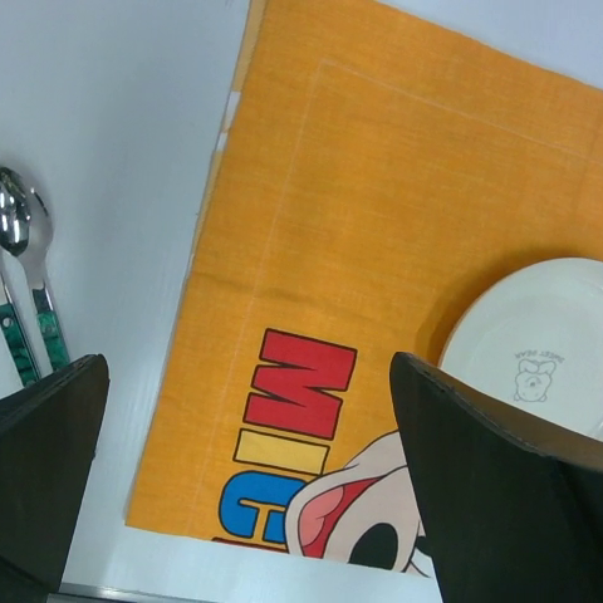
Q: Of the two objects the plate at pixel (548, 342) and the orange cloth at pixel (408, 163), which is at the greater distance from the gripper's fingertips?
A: plate
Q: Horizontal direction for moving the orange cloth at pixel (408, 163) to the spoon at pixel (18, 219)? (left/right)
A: left
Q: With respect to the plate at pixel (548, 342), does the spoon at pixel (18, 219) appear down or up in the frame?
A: up
